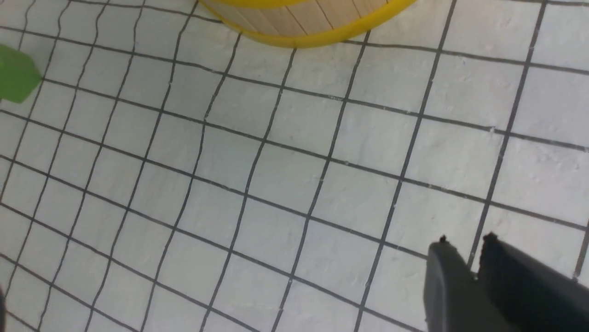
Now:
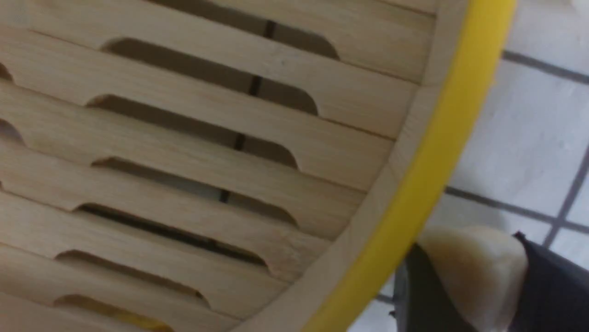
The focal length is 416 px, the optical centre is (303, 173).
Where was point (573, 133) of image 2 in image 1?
out of view
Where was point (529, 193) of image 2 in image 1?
out of view
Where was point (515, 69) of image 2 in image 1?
out of view
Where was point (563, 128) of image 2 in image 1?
out of view
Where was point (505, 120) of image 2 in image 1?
out of view
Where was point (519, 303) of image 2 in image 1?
on the gripper
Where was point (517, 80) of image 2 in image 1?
out of view
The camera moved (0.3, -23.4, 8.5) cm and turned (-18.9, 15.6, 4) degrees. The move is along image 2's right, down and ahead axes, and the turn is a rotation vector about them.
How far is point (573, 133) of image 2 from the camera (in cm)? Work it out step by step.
Match in image 1: out of view, so can't triangulate
Depth by eye ≈ 12.0 cm
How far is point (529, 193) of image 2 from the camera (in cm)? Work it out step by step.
Match in image 1: out of view, so can't triangulate
Depth by eye ≈ 12.4 cm
